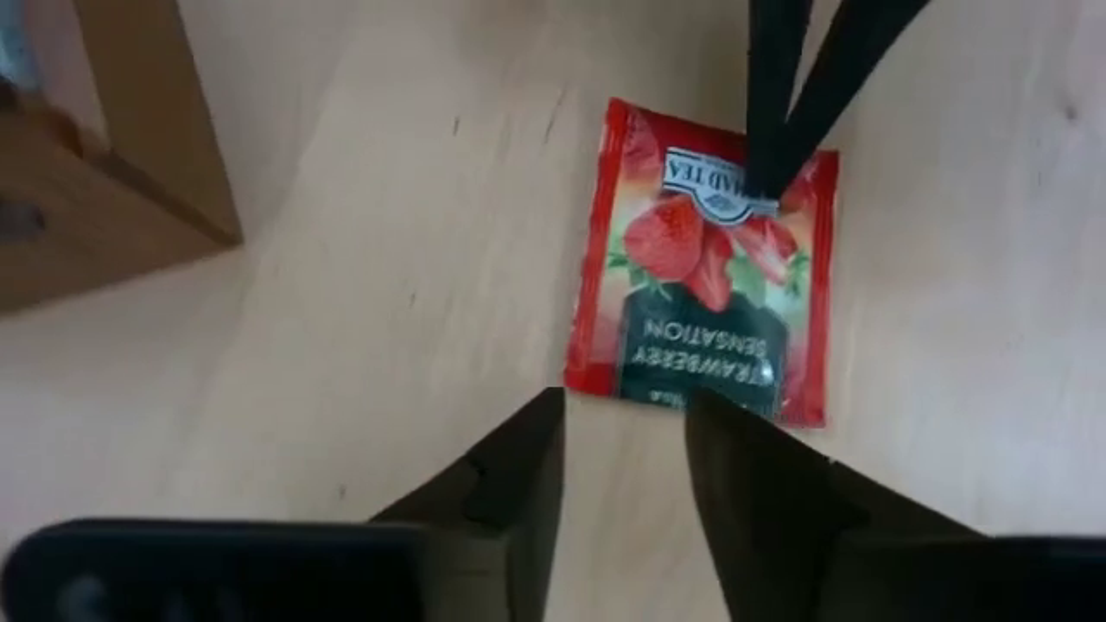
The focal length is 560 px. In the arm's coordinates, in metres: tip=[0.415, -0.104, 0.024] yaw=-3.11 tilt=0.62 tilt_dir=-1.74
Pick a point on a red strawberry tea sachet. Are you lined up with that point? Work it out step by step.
Red strawberry tea sachet: pixel (704, 287)
Where the gripper would land if it went straight down: (585, 424)
Offset right in the picture ≈ 0.029 m
Offset up in the picture ≈ 0.034 m
Picture right, in the arm's axes = (cos(yaw), sin(yaw)) = (cos(-3.11), sin(-3.11)) = (-1.000, -0.032)
Picture up, in the arm's axes = (-sin(yaw), cos(yaw)) = (0.032, -1.000)
Move = offset right · picture right + offset up · picture up = 0.029 · (-1.000, -0.032) + 0.034 · (0.032, -1.000) = (-0.028, -0.035) m
New position = tip + move = (0.415, -0.104) + (-0.028, -0.035) = (0.387, -0.139) m
Distance to move = √((-0.028)² + (-0.035)²) = 0.045 m
Lined up (within 0.02 m)? 0.045 ≥ 0.02, so no
